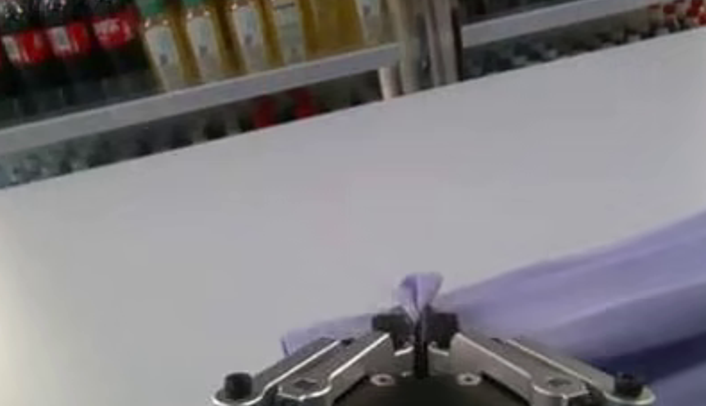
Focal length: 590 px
The spot at (306,45) sits deeper in the scene than the spot at (408,143), by 58.9 cm.
The spot at (690,4) sits deeper in the scene than the spot at (674,228), by 104.2 cm.
The spot at (147,111) sits deeper in the scene than the spot at (519,106), by 53.2 cm.
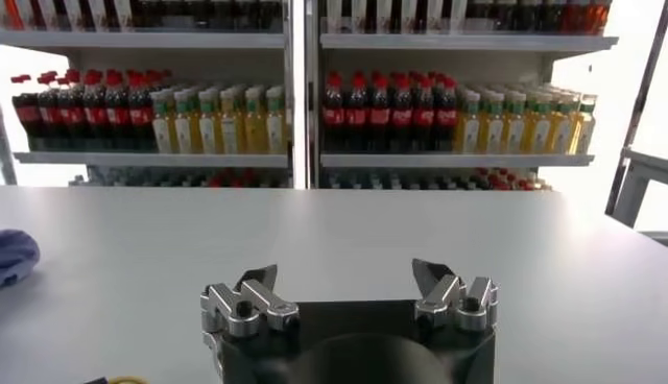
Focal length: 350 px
The spot at (411,44) sits deeper in the scene than the spot at (314,231), by 56.6 cm.
The spot at (42,144) sits deeper in the scene than the spot at (308,256), by 73.1 cm.
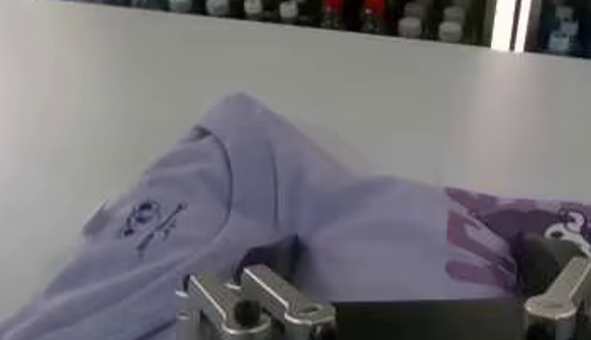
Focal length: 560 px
The spot at (280,63) sits deeper in the scene than the spot at (507,220), by 15.2 cm.
The spot at (121,158) sits deeper in the scene than the spot at (29,300), by 7.0 cm.
